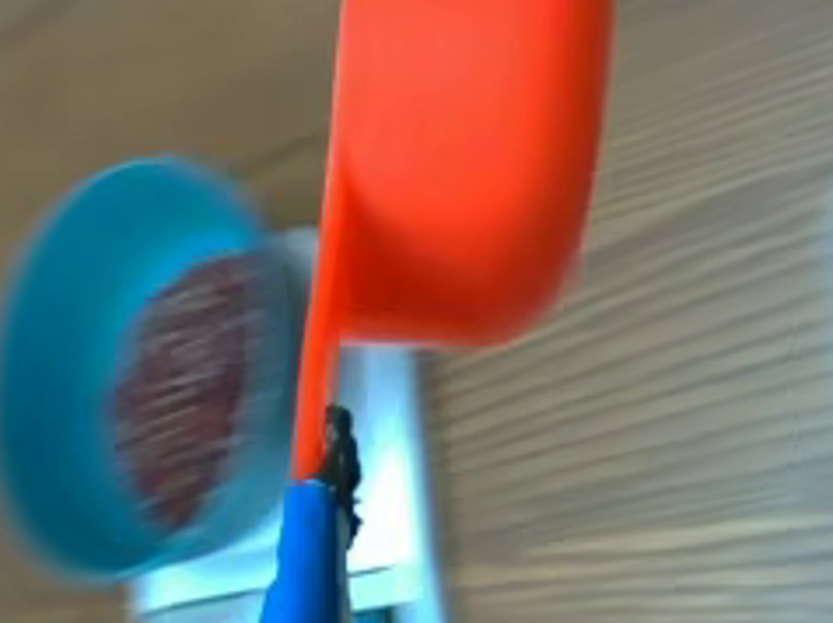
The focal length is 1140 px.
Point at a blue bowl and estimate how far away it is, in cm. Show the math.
Pixel: (148, 218)
Opposite edges: (121, 576), (165, 158)
Apparent span = √((165 − 121)² + (576 − 158)²) = 420 px
Actual span ≈ 16.6 cm
Depth = focal length × actual span ÷ apparent span = 1140 × 16.6 ÷ 420 = 45.1 cm
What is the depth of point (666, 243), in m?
0.422
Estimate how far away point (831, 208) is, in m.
0.386
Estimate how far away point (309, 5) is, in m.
0.555
